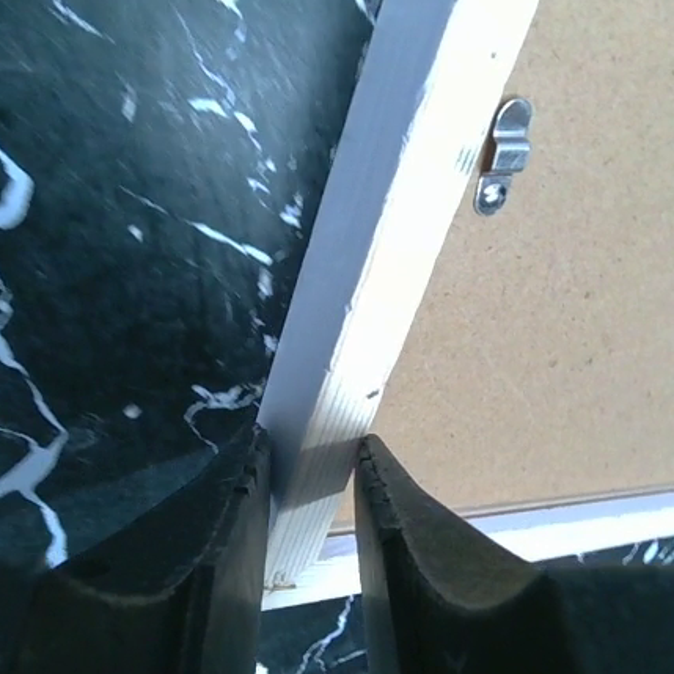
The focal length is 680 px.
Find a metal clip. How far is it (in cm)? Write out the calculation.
Pixel: (508, 162)
Endpoints: (491, 214), (522, 98)
Size in pixels = sqrt((522 - 491)^2 + (214 - 98)^2) = 120 px
Real size ≈ 2.3 cm
Distance = focal length * real size / size in pixels = 680 * 2.3 / 120 = 13.0 cm
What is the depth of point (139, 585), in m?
0.066
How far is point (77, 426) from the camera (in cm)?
13.6
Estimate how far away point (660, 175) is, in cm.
16.0
